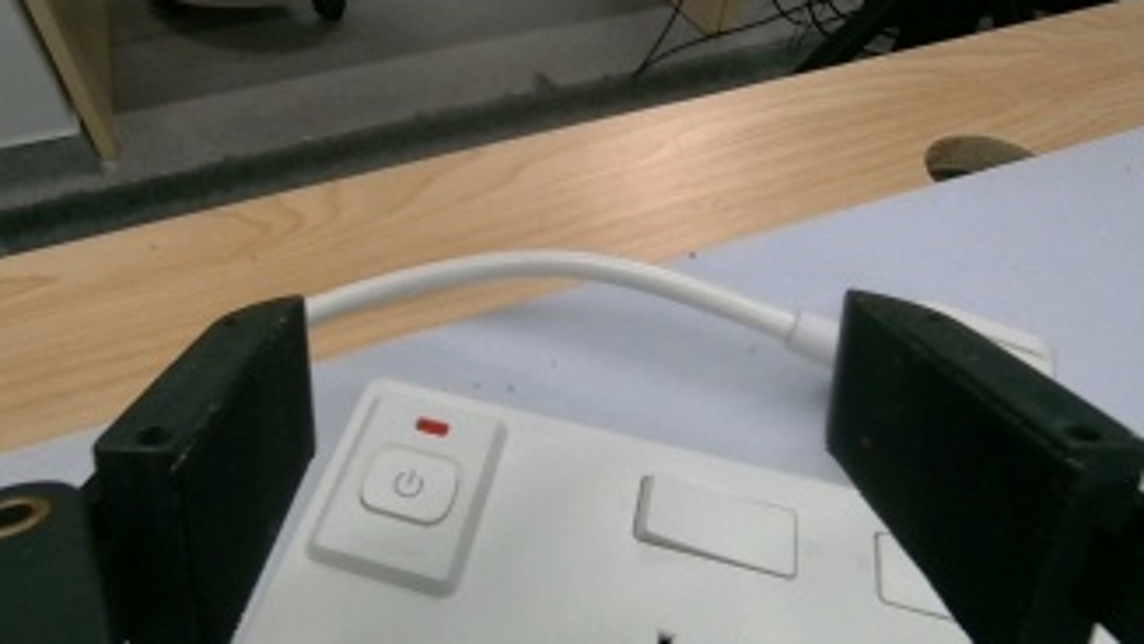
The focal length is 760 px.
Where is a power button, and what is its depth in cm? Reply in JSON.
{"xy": [411, 484], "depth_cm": 14.7}
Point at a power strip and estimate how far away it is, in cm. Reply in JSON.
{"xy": [544, 568], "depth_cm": 13.9}
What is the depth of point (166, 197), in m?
1.253
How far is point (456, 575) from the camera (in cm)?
13.7
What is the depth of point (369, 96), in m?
1.437
